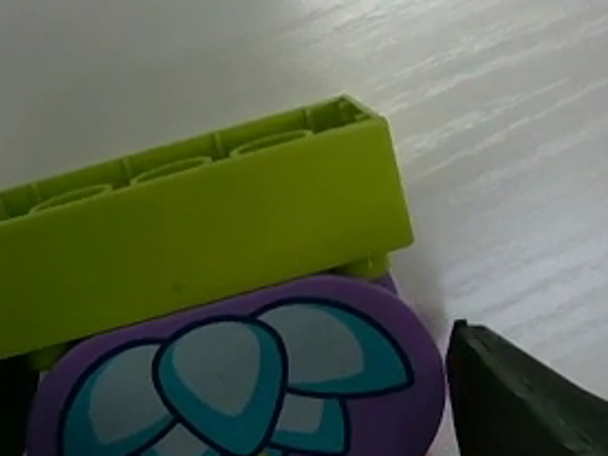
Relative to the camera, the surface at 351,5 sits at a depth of 14.3 cm.
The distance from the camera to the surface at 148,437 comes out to 12.1 cm.
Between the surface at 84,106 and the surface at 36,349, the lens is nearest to the surface at 36,349.
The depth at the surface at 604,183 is 15.6 cm.
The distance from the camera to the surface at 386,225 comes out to 11.9 cm.
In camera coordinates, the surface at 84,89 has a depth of 14.2 cm.
